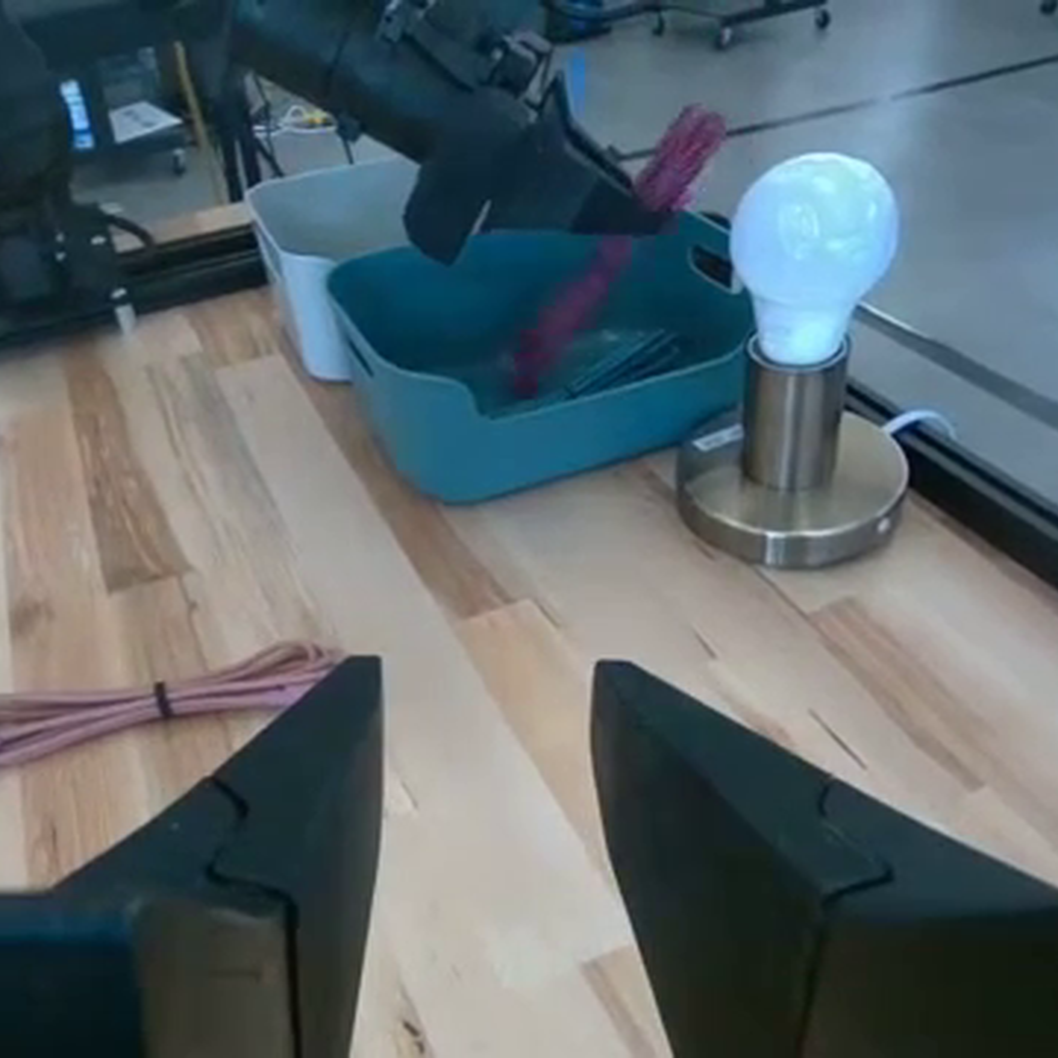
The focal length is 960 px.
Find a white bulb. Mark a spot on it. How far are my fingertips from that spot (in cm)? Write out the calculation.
Where the fingertips would meet: at (492, 696), depth ≈ 10.9 cm
White bulb: at (818, 216), depth ≈ 33.7 cm
Forward = object depth − fingertip depth = 33.7 − 10.9 = 22.8 cm
Right of the fingertips ≈ 13.8 cm
Down from the fingertips ≈ -13.1 cm
Distance = √(forward² + right² + down²) = √(22.8² + 13.8² + (-13.1)²) = 29.7 cm
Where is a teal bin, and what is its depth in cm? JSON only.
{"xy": [433, 318], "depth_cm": 52.8}
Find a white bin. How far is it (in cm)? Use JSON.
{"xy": [327, 216], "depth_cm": 61.9}
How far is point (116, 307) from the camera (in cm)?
63.5
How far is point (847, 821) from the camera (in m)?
0.07
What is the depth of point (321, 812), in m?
0.07
